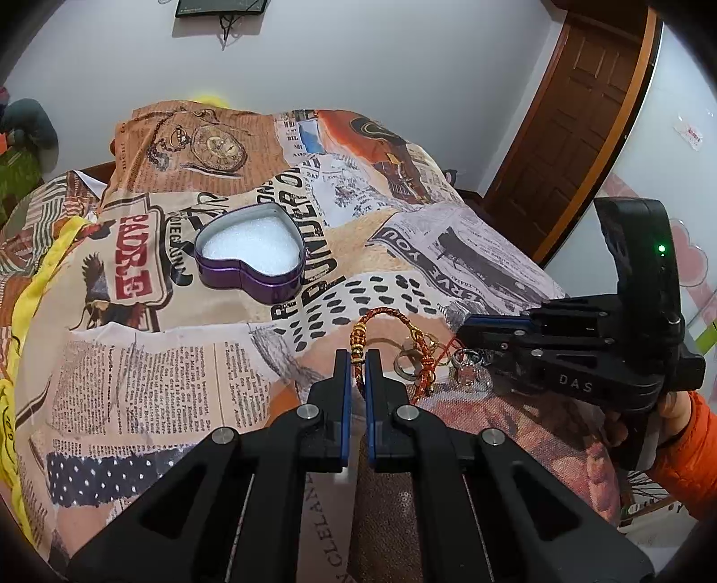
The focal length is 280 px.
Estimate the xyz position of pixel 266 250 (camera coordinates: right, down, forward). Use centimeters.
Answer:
(-8.2, -3.4, 23.2)

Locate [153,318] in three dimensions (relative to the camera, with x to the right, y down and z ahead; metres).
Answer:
(-0.173, 0.025, 0.183)

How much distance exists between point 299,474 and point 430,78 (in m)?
1.789

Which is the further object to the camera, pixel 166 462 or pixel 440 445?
pixel 166 462

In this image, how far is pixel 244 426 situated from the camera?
0.144 meters

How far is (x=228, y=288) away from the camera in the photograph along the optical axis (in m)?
0.223

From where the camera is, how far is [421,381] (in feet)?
0.507

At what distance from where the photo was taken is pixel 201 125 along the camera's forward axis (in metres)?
0.429

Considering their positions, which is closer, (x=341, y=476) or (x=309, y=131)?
(x=341, y=476)

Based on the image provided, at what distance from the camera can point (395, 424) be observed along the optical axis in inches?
3.00

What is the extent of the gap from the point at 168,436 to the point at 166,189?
0.409 m

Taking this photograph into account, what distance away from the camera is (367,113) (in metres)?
1.321

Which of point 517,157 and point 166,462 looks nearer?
point 166,462

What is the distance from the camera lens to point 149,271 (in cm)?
20.3

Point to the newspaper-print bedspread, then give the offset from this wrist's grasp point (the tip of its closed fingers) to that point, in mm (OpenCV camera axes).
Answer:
[148, 386], offset (-143, 31, 7)

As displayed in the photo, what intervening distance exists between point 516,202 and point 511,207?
6.8 cm

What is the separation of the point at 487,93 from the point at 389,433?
82.66 inches

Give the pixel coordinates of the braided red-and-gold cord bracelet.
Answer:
(356, 354)

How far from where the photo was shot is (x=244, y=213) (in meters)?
0.249
